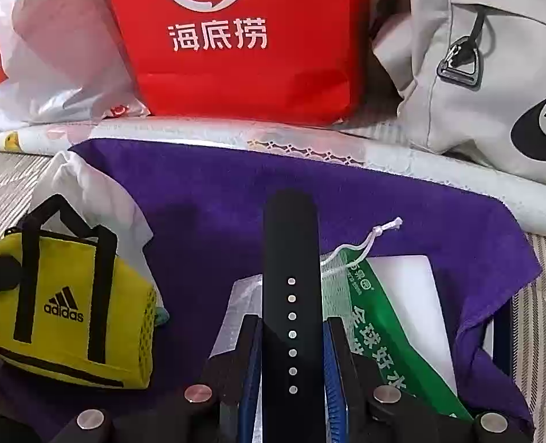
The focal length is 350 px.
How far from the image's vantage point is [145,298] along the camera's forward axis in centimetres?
16.2

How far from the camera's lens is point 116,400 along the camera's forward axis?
0.163 metres

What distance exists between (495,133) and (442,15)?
9.7 centimetres

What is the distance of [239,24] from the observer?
0.255 m

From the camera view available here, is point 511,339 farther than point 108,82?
No

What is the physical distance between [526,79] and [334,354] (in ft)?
0.732

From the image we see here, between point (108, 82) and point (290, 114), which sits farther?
point (108, 82)

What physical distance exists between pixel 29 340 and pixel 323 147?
0.716 ft

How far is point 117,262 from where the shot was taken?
16.5cm

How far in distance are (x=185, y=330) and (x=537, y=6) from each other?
12.52 inches

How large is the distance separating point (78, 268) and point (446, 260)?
0.656 feet

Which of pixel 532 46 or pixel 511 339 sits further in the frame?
pixel 532 46

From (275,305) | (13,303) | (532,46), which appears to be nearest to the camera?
(275,305)

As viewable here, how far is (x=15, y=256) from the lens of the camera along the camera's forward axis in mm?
150

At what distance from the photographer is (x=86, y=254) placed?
0.163 metres

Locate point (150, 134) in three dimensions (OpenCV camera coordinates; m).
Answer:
(-0.101, -0.072, 0.273)

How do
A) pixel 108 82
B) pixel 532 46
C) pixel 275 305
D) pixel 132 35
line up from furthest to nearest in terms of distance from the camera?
pixel 108 82 > pixel 132 35 > pixel 532 46 > pixel 275 305

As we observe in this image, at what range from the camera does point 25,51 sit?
263 millimetres

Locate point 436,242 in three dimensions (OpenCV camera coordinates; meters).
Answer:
(0.095, 0.012, 0.191)

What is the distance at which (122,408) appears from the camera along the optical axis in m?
0.158

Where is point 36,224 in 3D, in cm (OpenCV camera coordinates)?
(-12.8, 0.0, 16.0)

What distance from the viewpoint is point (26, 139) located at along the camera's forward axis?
0.336 metres

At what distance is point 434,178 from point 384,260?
0.248 ft
